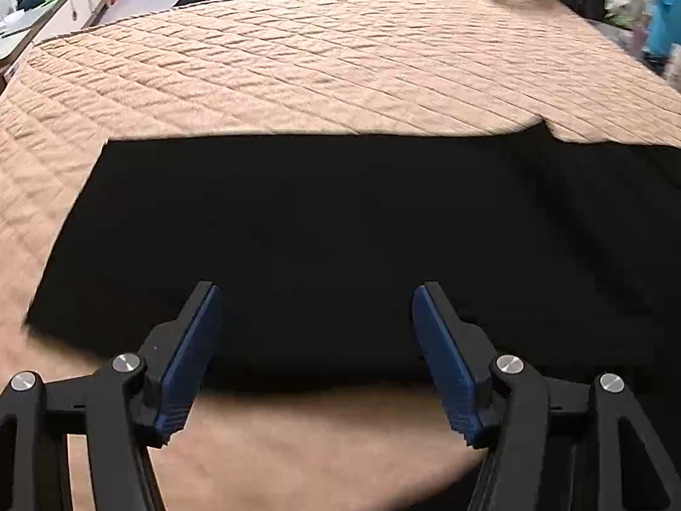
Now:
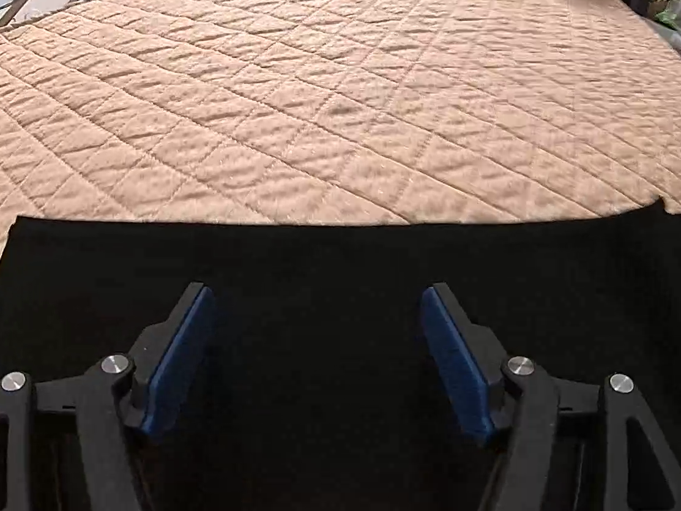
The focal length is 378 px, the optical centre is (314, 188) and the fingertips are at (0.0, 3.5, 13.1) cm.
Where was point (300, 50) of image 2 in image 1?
[297, 50]
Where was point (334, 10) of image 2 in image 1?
[320, 24]
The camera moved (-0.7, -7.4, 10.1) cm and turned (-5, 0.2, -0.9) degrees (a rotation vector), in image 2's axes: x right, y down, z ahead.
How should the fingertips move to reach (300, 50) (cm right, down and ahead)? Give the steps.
In image 1: (297, 50)
Lens distortion: too large to triangulate
Depth by eye ≈ 22.8 cm
Right of the camera ≈ -0.9 cm
Down from the camera ≈ -8.8 cm
From the fingertips = (right, down, depth) - fingertips = (-0.9, -8.8, 22.8) - (0.0, 3.5, 13.1) = (-0.9, -12.3, 9.7) cm
Between the fingers? no
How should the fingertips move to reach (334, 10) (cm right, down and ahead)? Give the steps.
In image 1: (320, 24)
Lens distortion: too large to triangulate
Depth by eye ≈ 26.2 cm
Right of the camera ≈ 1.5 cm
Down from the camera ≈ -13.4 cm
From the fingertips = (right, down, depth) - fingertips = (1.5, -13.4, 26.2) - (0.0, 3.5, 13.1) = (1.5, -16.9, 13.1) cm
Between the fingers? no
